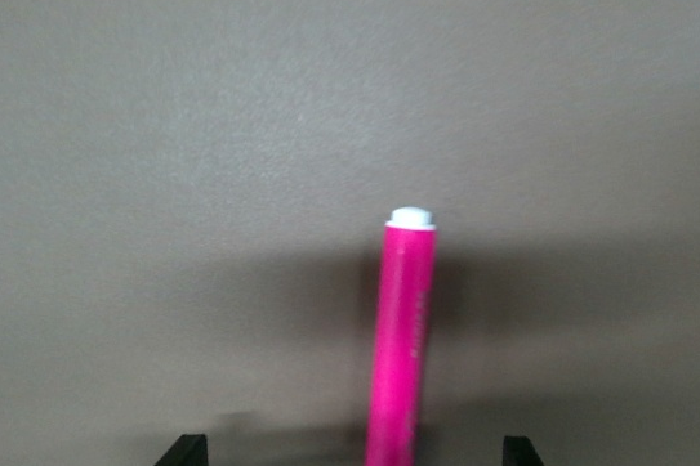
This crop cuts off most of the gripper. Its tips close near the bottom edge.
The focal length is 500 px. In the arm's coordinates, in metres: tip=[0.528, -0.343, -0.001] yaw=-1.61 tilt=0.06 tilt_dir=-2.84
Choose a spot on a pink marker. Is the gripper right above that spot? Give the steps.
Pink marker: pixel (398, 381)
Going straight down, the gripper lands at: (357, 440)
Gap right in the image ≈ 0.014 m
Gap up in the image ≈ 0.026 m
Image right, in the arm's axes = (cos(yaw), sin(yaw)) = (cos(-1.61), sin(-1.61)) = (-0.039, -0.999)
Image up, in the arm's axes = (-sin(yaw), cos(yaw)) = (0.999, -0.039)
Move = gap right * image right + gap up * image up = 0.014 * (-0.039, -0.999) + 0.026 * (0.999, -0.039) = (0.025, -0.015) m
New position = tip + move = (0.528, -0.343) + (0.025, -0.015) = (0.553, -0.358) m
Distance to move = sqrt(0.025^2 + (-0.015)^2) = 0.029 m
Lined up (within 0.02 m)? 0.029 >= 0.02, so no
